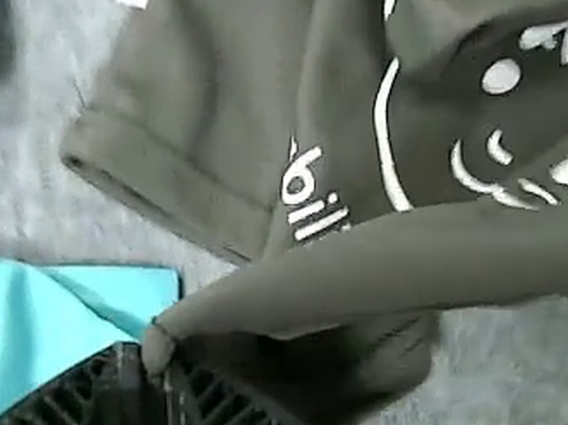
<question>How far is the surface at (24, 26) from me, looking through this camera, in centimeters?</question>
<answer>The depth is 26 centimeters.</answer>
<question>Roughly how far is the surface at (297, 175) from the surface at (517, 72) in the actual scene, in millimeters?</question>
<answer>Around 66 millimeters.</answer>
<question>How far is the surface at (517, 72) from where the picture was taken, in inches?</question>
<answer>The camera is 9 inches from the surface at (517, 72).</answer>
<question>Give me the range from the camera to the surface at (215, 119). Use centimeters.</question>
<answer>Close to 25 centimeters.</answer>
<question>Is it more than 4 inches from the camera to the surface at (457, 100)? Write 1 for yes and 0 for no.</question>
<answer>1</answer>
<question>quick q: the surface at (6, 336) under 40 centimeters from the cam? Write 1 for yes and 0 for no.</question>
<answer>1</answer>
